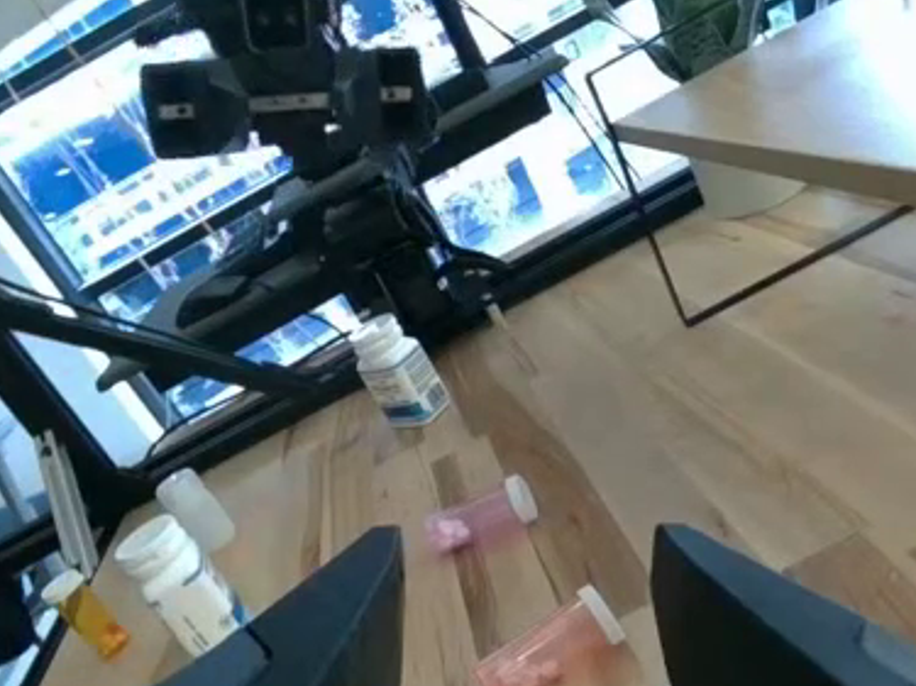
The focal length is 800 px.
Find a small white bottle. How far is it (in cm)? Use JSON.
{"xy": [396, 372], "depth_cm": 59.0}
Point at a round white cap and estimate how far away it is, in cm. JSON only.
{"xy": [592, 601], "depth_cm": 33.6}
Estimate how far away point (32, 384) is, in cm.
71.1
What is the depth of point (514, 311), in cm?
73.8
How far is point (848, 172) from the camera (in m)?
0.26
